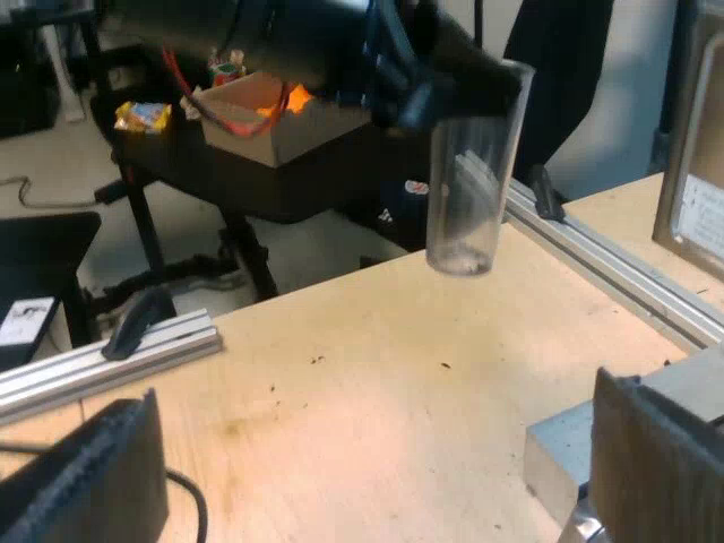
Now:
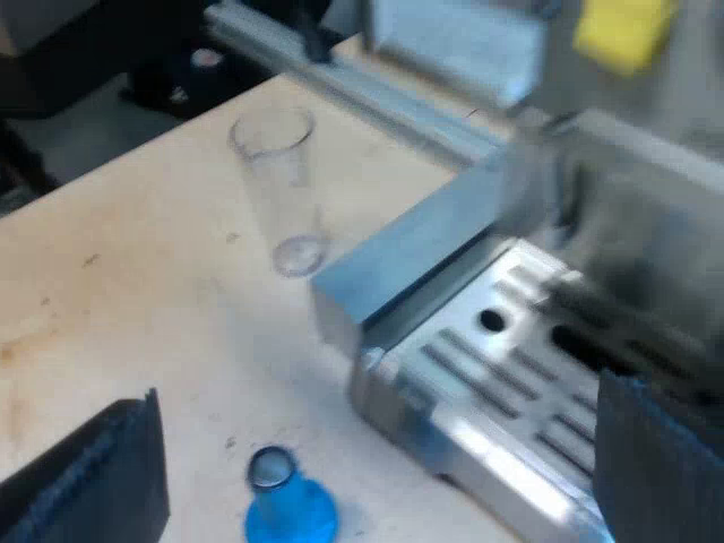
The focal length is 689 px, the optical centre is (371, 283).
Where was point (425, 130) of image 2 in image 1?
[654, 301]
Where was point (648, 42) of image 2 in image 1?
out of view
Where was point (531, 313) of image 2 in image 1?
out of view
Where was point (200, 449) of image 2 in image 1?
out of view
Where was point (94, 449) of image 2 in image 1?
on the gripper
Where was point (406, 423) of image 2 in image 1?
out of view
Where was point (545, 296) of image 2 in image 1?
out of view
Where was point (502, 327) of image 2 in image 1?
out of view
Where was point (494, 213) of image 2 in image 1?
out of view
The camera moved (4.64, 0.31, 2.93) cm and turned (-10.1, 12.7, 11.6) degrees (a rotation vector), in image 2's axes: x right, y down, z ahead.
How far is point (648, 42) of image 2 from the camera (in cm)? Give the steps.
Match in image 1: out of view, so can't triangulate
Depth by eye ~ 17.5 cm
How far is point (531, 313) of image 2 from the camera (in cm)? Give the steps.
Match in image 1: out of view, so can't triangulate
Depth by eye ~ 39.7 cm
